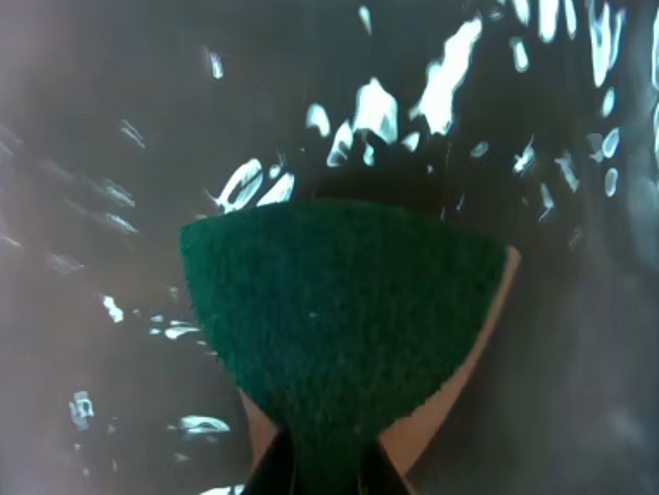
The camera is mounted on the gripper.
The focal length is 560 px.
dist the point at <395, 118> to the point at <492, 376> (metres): 0.064
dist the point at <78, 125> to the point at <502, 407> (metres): 0.121
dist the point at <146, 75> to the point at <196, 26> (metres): 0.016
